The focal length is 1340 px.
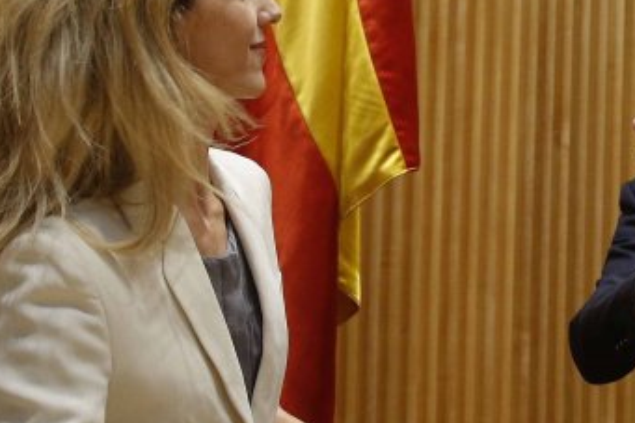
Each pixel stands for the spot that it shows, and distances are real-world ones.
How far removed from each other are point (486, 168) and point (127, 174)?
67.4 inches

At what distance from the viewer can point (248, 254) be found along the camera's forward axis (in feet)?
4.98

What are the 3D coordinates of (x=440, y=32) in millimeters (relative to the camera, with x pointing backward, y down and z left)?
(-2965, -398, -273)

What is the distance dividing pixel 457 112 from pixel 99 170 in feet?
5.61

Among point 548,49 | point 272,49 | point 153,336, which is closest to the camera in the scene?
point 153,336

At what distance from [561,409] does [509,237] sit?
0.40m

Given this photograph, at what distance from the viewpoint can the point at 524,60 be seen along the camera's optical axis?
9.89 feet

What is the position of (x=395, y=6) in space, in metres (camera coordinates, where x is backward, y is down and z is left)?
(-2.59, -0.40, -0.15)

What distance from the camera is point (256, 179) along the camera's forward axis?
1.66 metres

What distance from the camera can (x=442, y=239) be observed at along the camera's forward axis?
2947 mm

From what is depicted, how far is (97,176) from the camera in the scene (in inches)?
53.1

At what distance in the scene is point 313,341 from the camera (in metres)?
2.49

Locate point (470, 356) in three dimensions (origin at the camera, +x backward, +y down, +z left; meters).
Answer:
(-2.94, 0.32, -0.34)

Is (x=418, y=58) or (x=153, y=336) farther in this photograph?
(x=418, y=58)

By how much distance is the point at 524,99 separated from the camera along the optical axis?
300 centimetres

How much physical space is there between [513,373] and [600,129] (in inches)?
23.4

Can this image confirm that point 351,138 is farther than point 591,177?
No

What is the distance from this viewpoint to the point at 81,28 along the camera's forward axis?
4.39 feet

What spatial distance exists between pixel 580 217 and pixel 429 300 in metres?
0.41

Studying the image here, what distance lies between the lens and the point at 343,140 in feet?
8.43

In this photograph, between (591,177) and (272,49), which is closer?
(272,49)

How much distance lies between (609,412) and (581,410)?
7 centimetres

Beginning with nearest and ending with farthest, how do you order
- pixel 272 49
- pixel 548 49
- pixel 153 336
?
pixel 153 336 → pixel 272 49 → pixel 548 49
